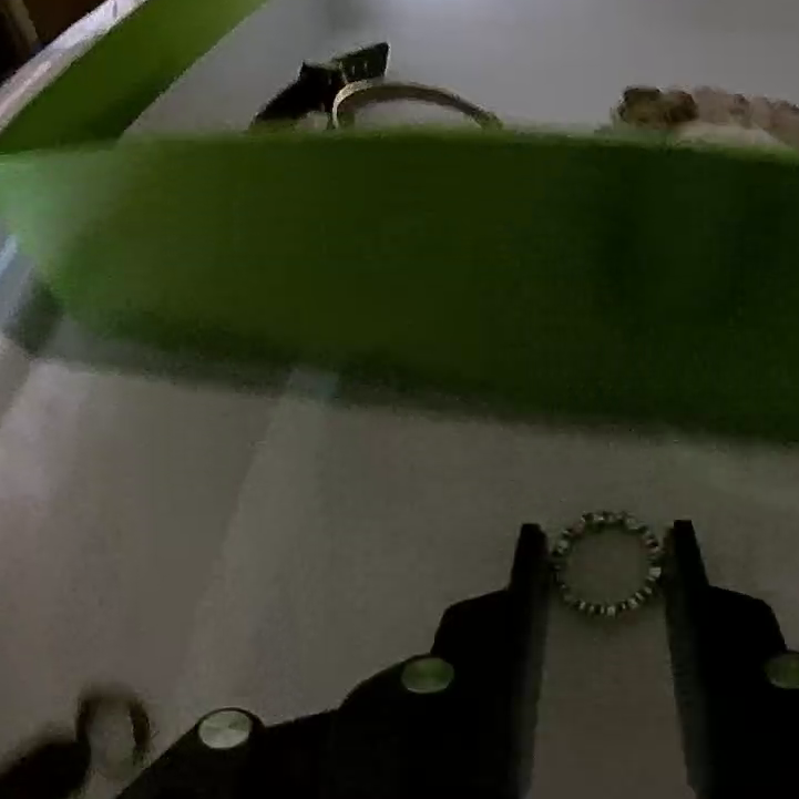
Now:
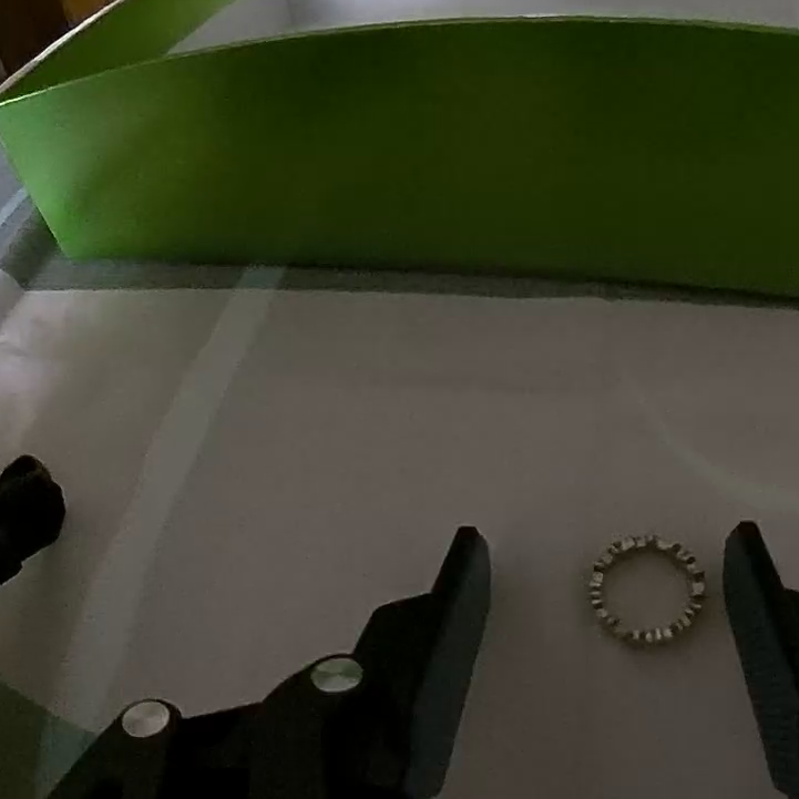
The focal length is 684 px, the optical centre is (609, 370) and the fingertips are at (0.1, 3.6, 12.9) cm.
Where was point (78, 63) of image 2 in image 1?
[77, 99]
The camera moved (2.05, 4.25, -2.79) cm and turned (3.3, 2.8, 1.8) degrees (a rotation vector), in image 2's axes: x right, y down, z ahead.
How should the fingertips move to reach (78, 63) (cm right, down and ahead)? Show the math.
Match in image 1: (77, 99)
Lens distortion: too large to triangulate
Depth by eye ≈ 17.4 cm
Right of the camera ≈ -19.5 cm
Down from the camera ≈ -11.2 cm
Offset = (right, down, depth) − fingertips = (-19.5, -11.2, 17.4) − (0.1, 3.6, 12.9) = (-19.6, -14.8, 4.5) cm
Between the fingers? no
